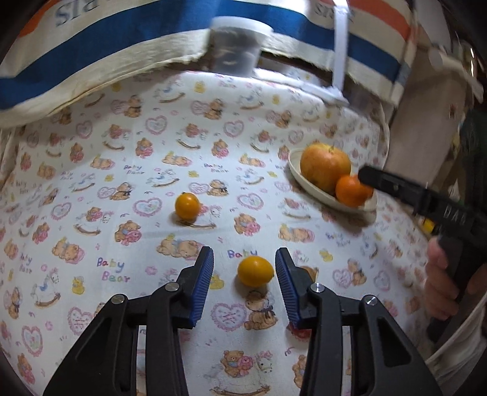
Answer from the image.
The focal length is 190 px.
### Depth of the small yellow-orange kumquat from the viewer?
roughly 5.7 in

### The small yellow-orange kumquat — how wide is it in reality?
roughly 1.1 in

